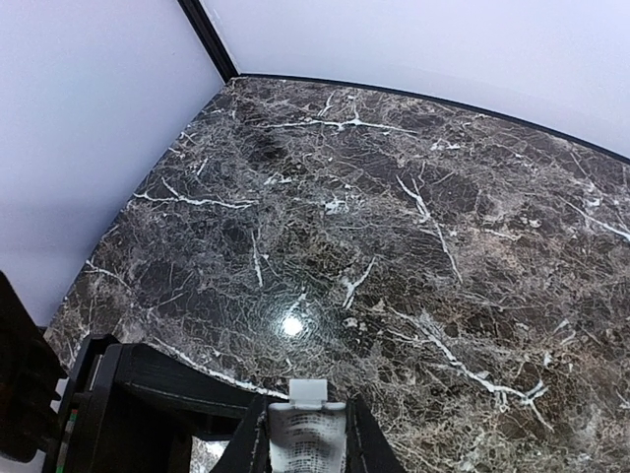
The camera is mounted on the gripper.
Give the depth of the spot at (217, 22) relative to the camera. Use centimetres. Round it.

62cm

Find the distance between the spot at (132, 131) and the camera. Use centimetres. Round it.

60cm

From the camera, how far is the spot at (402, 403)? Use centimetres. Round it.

31cm

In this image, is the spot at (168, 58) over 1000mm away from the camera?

Nope

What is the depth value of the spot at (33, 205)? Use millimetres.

470mm

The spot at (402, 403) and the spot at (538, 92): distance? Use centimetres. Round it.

46cm

